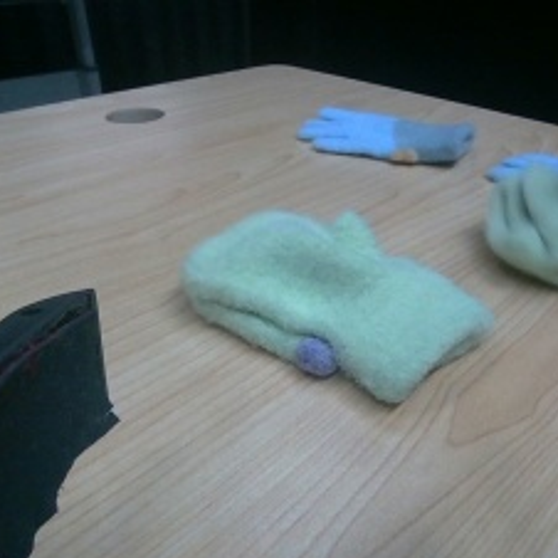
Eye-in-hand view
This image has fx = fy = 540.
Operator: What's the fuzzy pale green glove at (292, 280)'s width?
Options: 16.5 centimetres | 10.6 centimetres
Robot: 10.6 centimetres
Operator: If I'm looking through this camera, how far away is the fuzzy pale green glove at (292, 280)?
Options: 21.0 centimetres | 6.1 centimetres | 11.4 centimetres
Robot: 21.0 centimetres
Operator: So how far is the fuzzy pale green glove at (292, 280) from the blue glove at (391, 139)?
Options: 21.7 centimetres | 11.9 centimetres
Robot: 21.7 centimetres
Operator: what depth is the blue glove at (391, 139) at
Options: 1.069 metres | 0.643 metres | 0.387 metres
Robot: 0.387 metres
